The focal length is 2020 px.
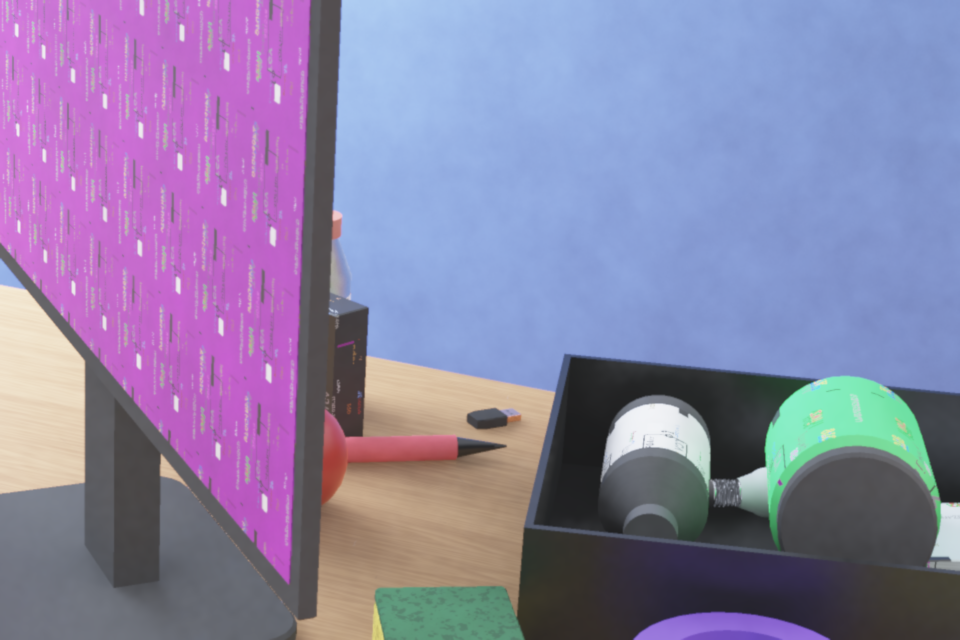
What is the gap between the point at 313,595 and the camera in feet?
2.593

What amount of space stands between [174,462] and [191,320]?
7.9 centimetres

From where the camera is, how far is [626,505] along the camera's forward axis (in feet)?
3.700

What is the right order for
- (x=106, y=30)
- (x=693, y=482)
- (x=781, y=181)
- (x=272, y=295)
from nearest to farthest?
(x=272, y=295), (x=106, y=30), (x=693, y=482), (x=781, y=181)

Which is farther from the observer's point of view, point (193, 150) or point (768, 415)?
point (768, 415)

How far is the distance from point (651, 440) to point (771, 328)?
1.810 feet

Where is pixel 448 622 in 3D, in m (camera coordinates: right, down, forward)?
(-0.016, 0.149, 0.998)

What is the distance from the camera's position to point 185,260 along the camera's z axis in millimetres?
874

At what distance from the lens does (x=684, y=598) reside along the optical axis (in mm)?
1019

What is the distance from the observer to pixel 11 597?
105.0cm

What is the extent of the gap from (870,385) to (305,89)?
51.7 centimetres

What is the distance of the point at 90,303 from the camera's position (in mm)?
1018

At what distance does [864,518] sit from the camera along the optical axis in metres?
1.045

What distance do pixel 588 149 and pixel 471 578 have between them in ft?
2.131

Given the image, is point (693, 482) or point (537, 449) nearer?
point (693, 482)

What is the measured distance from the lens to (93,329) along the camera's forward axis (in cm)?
101.8

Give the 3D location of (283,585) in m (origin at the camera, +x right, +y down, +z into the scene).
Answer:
(-0.078, 0.105, 0.802)

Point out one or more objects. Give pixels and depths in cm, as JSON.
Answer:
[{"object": "jar", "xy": [851, 475], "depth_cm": 104.0}, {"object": "bulb", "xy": [742, 493], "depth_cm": 120.8}]
